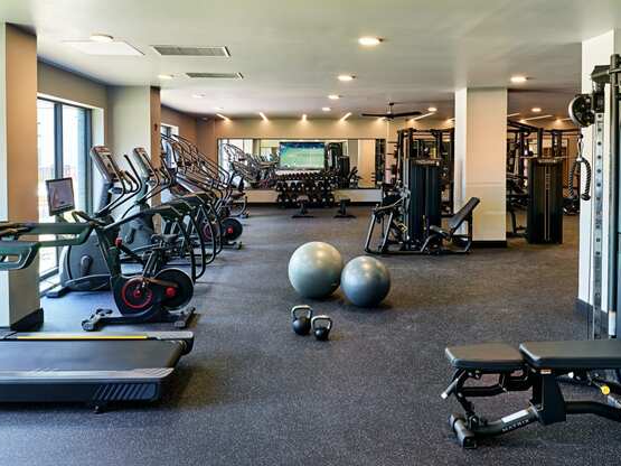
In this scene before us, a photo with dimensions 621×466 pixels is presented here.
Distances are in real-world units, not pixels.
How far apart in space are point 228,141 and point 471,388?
13690mm

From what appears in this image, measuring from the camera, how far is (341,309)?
504cm

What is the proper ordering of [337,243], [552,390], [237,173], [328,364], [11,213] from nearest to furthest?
[552,390] → [328,364] → [11,213] → [337,243] → [237,173]

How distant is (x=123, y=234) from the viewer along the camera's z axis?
23.4ft

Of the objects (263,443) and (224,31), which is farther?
(224,31)

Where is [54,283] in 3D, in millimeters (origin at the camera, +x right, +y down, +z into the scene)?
(-2623, 522, 6179)

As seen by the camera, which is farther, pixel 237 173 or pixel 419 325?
pixel 237 173

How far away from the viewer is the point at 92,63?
6.15 metres

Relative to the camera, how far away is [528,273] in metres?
6.56

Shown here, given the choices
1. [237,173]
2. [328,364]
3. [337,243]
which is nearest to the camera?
[328,364]

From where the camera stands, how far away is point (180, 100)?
405 inches

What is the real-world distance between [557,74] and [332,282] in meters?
3.91

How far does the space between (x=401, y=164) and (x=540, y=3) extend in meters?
6.68

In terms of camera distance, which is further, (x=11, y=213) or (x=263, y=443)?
(x=11, y=213)

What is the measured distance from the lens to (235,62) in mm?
6183

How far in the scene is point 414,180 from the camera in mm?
8388

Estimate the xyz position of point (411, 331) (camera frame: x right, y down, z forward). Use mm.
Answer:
(744, 723, 4373)

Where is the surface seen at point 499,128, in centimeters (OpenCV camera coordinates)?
(267, -148, 831)

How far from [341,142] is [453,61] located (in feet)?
32.6

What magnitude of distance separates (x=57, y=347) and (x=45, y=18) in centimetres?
232

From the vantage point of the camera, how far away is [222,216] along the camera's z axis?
927 centimetres

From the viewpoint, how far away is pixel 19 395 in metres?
2.93

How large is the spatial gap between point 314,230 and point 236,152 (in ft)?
12.5
